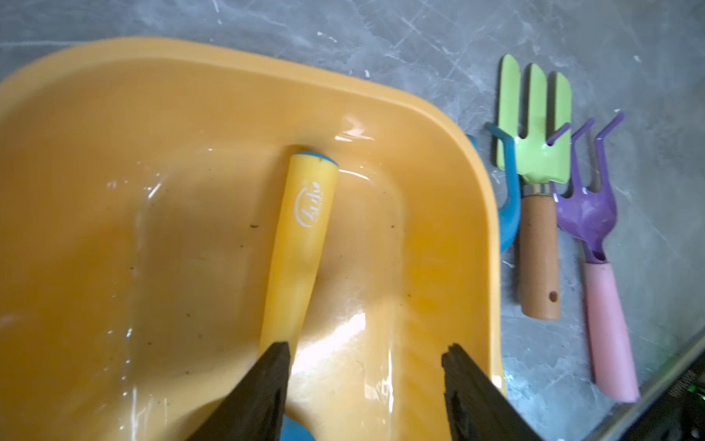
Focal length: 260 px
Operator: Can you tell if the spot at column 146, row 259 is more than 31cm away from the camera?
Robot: No
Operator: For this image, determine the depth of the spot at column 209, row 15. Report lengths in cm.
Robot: ~13.7cm
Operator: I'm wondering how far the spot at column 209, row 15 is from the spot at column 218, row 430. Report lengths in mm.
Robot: ~172mm
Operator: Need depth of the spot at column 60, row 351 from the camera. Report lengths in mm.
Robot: ~99mm
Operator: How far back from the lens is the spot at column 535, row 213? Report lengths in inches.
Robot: ~7.1in
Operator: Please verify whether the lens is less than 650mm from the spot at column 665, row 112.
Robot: Yes
